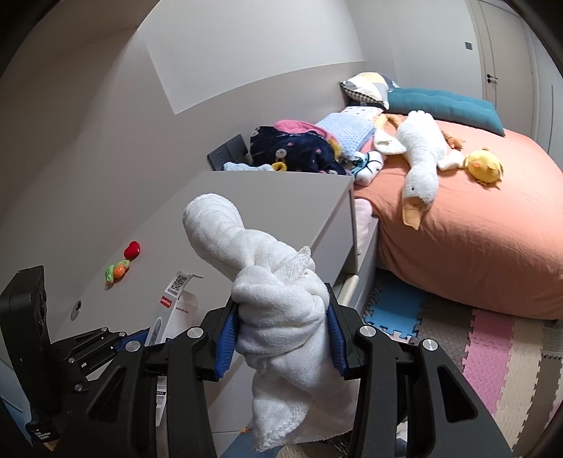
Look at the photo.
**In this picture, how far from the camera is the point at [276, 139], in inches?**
The camera is 26.6 inches from the point at [276, 139].

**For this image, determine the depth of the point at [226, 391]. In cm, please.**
It's about 20.0 centimetres away.

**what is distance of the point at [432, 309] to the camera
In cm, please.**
Maybe 78.8 centimetres.

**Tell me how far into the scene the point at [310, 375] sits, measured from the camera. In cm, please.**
About 7.9 centimetres from the camera.

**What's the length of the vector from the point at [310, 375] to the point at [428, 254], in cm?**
The distance is about 80.8 centimetres.

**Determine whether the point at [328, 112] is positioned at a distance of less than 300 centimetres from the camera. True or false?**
true

